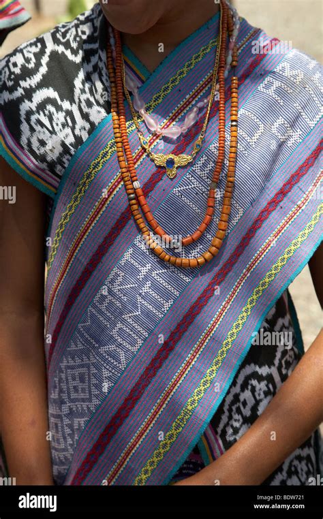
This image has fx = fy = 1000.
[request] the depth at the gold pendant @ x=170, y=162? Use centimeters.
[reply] 116.7 cm.
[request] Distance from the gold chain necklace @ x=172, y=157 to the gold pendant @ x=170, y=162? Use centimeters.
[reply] 0.7 cm.
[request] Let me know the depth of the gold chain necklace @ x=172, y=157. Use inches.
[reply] 45.8 in.
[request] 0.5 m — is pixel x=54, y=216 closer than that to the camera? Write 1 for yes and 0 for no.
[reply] 0
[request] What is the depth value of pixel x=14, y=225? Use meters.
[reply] 1.183 m.
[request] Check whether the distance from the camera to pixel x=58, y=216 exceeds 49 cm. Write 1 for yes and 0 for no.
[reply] 1
